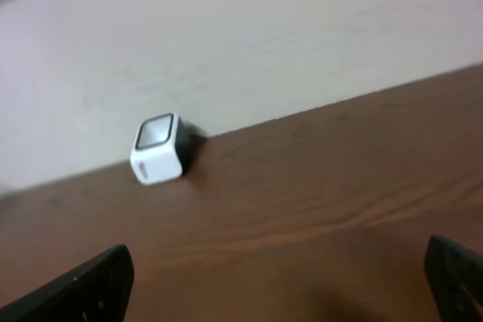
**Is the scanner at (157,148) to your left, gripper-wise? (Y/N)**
Y.

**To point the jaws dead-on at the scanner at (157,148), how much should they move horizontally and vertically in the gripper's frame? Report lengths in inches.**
Left by 7.9 inches / down by 4.6 inches.

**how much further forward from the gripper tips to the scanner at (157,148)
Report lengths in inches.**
Approx. 15.2 inches.

